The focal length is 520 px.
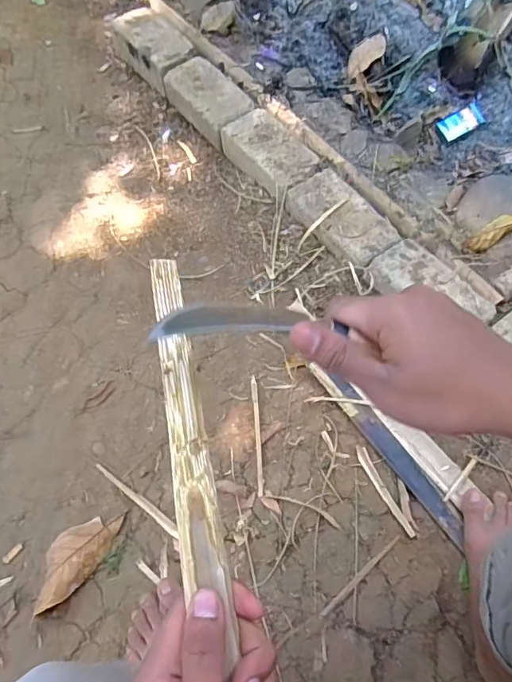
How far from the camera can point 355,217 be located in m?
0.937

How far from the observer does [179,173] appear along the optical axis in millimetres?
1108

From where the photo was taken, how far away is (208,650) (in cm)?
24.7

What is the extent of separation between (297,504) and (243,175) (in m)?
0.675

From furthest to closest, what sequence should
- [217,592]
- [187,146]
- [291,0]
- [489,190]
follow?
[291,0] → [187,146] → [489,190] → [217,592]

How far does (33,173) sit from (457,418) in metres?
1.115

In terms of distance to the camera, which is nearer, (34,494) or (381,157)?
(34,494)

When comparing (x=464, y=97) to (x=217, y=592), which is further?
(x=464, y=97)

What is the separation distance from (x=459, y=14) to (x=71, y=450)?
1282 mm

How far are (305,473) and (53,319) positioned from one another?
0.537m

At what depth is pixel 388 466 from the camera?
76.2 cm

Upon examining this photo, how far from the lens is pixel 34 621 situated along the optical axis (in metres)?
0.723

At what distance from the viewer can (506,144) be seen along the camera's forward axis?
3.834 ft

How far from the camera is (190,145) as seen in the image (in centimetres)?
114.8

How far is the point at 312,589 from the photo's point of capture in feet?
2.282

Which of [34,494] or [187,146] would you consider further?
[187,146]

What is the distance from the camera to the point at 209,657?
24.5 cm

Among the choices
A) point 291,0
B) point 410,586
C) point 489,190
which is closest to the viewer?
point 410,586

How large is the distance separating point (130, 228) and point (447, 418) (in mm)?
885

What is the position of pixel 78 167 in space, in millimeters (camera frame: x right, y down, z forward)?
(-377, -370, 1144)

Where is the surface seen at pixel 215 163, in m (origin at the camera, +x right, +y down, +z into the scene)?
(-0.084, -0.375, 1.115)

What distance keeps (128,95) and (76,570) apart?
1022 mm

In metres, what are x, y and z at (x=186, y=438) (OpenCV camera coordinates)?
(-0.040, 0.057, 0.302)
